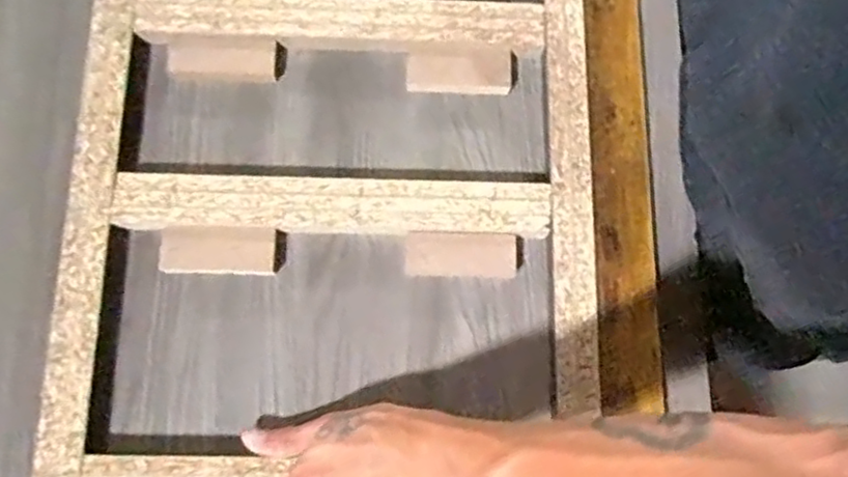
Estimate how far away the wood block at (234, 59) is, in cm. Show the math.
Endpoints: (167, 57), (286, 61)
Real size: about 9.1 cm
Apparent size = sqrt((286 - 167)^2 + (61 - 57)^2) = 119 px
Focal length: about 700 px
Distance from the camera = focal length * real size / apparent size = 700 * 9.1 / 119 = 53.5 cm
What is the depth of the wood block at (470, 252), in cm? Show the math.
Endpoints: (404, 253), (521, 256)
Real size: about 8.6 cm
Apparent size = sqrt((521 - 404)^2 + (256 - 253)^2) = 117 px
Distance from the camera = focal length * real size / apparent size = 700 * 8.6 / 117 = 51.5 cm
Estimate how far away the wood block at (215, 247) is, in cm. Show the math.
Endpoints: (159, 248), (287, 250)
Real size: about 9.3 cm
Apparent size = sqrt((287 - 159)^2 + (250 - 248)^2) = 128 px
Distance from the camera = focal length * real size / apparent size = 700 * 9.3 / 128 = 50.9 cm
